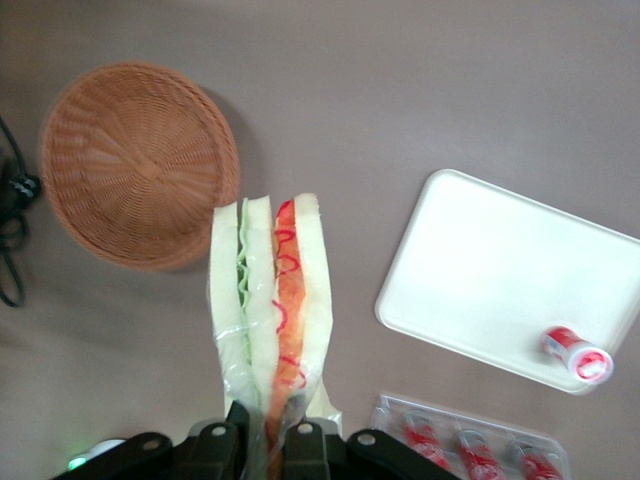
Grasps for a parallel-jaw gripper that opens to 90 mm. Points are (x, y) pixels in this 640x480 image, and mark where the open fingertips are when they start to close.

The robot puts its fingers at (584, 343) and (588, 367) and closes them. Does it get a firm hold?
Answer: No

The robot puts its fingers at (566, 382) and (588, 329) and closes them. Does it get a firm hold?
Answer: Yes

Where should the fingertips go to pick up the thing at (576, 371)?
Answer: [[561, 375], [597, 338]]

